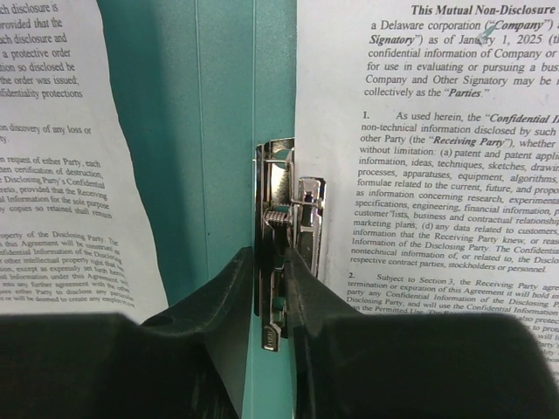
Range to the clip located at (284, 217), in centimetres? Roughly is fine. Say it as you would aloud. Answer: fourteen centimetres
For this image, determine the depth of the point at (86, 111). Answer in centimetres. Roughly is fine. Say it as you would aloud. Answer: fourteen centimetres
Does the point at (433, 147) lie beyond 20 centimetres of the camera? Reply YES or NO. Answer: NO
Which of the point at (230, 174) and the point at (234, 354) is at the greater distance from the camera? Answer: the point at (230, 174)
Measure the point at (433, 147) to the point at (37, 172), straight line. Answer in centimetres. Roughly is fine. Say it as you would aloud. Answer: sixteen centimetres
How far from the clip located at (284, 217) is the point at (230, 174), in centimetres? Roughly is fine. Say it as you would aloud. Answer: three centimetres
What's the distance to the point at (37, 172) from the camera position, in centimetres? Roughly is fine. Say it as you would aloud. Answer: fifteen centimetres
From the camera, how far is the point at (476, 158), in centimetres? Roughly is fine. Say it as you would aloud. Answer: thirteen centimetres
